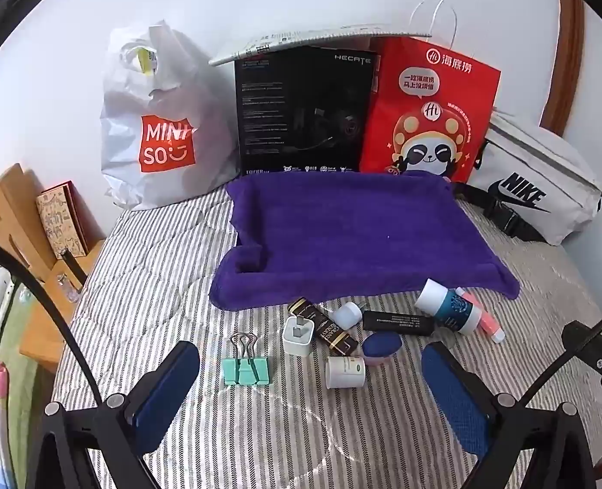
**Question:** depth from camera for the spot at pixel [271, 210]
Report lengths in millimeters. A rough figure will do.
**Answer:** 387

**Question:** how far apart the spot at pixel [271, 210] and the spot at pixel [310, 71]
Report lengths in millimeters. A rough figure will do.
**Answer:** 222

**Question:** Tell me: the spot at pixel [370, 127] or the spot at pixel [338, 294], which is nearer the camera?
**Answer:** spot at pixel [338, 294]

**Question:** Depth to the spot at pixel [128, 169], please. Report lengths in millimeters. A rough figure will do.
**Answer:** 338

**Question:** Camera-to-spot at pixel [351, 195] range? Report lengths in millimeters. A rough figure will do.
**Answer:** 416

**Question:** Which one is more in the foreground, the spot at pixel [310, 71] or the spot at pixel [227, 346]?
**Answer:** spot at pixel [227, 346]

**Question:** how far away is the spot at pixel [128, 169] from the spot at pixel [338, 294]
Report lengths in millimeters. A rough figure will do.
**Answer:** 359

